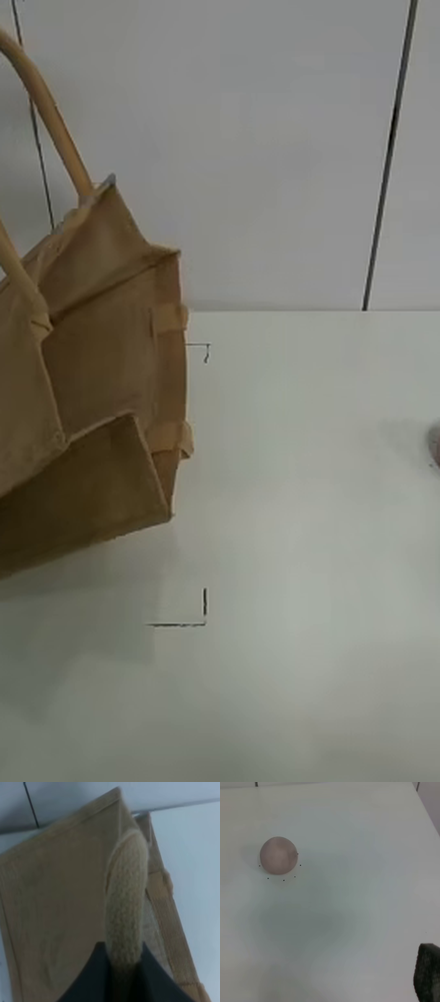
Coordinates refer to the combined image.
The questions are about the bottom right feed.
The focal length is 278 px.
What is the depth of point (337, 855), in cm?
52.5
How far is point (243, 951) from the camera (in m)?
0.399
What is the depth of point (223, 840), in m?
0.561
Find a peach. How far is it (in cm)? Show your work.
Location: (278, 856)
Opposite edges: (260, 855), (298, 855)
Size in the image = 298 − 260 = 38 px
Real size ≈ 6.3 cm
Distance = focal length × real size / size in the image = 278 × 6.3 / 38 = 46.1 cm
